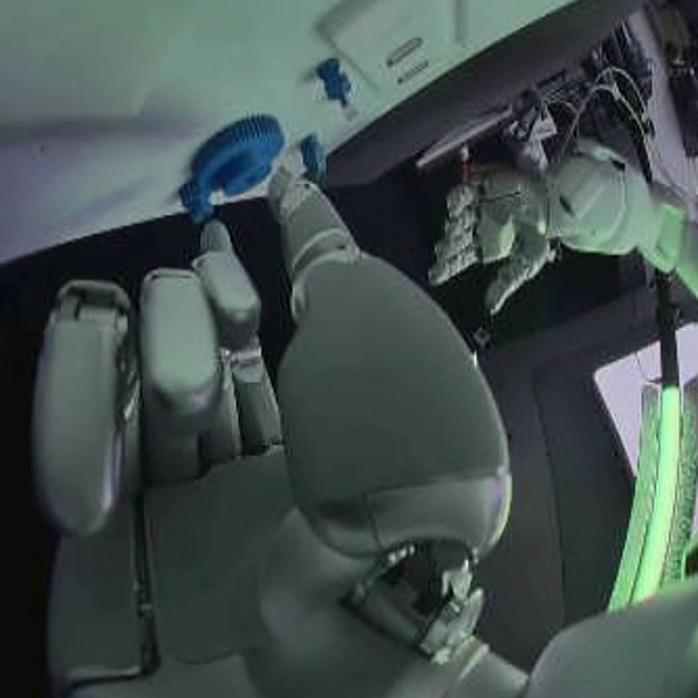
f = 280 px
how far away is point (385, 84) from the camera in this shot
I need it in m.
0.155
Relative to the camera, is point (128, 187) farther off than point (233, 5)? (Y/N)
Y.
Give me the direct distance from point (502, 324) to point (193, 28). I need it in m.
3.128
farther from camera: point (404, 251) or point (502, 324)?
point (502, 324)
Point (193, 28) is how far from the camera (m)?
0.051
the camera and point (126, 132) less than 0.17 m apart? (Y/N)
Y.
